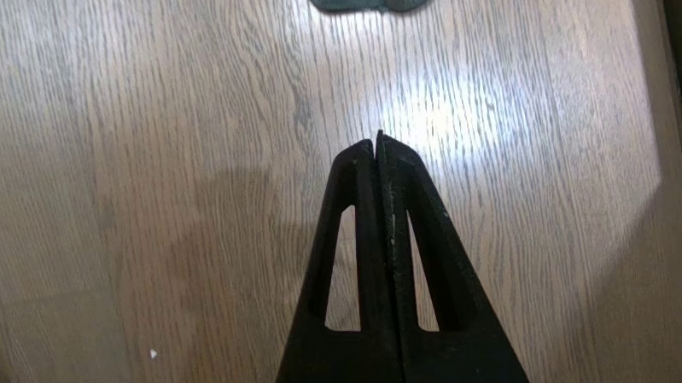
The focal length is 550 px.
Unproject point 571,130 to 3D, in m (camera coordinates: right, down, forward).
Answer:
(0.242, -0.066, 0.582)

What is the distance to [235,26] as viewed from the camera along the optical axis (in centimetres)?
57.3

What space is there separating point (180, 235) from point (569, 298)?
424 millimetres

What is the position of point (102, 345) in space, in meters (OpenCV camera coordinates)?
(-0.264, 0.168, 0.594)

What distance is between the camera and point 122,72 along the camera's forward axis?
576 millimetres

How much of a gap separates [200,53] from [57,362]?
374 millimetres

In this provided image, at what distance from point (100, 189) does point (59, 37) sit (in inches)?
6.71

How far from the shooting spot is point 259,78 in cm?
57.6

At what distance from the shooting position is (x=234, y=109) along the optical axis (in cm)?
57.8

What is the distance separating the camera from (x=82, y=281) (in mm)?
590

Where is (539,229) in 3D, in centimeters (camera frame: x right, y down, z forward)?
(20.9, 3.8, 58.9)

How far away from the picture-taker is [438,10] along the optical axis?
572mm

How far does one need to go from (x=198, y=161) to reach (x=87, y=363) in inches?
10.07

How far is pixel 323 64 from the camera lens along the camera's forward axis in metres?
0.57

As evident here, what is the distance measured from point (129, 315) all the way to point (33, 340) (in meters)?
0.11

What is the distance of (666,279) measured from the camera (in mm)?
594

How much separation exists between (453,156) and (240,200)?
0.760ft

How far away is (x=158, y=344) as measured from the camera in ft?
1.95
